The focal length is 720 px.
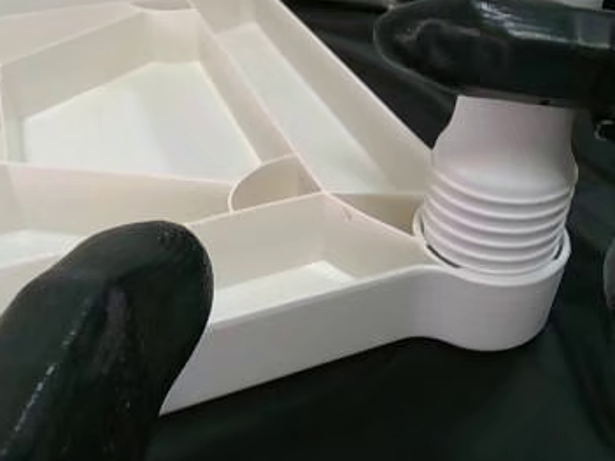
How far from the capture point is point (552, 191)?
0.207m

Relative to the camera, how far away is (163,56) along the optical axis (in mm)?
400

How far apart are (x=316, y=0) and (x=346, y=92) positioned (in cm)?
17.2

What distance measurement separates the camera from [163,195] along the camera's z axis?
0.854ft

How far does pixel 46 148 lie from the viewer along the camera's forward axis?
32.3 cm

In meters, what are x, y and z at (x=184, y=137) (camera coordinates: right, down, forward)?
(-0.056, -0.043, 0.334)

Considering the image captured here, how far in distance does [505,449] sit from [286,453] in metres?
0.063

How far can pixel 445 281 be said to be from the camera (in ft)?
0.727

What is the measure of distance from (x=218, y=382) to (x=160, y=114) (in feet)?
0.592

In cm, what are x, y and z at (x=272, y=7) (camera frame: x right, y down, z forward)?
(-1.9, -12.2, 39.2)

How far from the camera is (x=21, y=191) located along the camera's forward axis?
0.853 ft

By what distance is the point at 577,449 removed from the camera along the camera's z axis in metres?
0.208

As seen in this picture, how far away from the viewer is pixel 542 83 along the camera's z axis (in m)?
0.164

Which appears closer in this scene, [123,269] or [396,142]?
[123,269]

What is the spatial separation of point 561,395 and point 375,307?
64 mm

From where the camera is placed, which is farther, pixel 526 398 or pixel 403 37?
pixel 526 398

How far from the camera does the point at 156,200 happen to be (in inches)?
10.28

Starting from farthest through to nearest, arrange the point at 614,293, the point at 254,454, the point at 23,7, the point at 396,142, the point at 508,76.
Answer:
the point at 23,7 → the point at 396,142 → the point at 254,454 → the point at 508,76 → the point at 614,293

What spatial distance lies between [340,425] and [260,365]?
3.0 centimetres

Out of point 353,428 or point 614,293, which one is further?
point 353,428

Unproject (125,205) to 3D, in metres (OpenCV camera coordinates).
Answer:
(-0.065, -0.009, 0.262)

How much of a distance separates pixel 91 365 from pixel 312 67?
0.299 meters

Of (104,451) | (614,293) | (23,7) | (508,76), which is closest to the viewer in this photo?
(104,451)
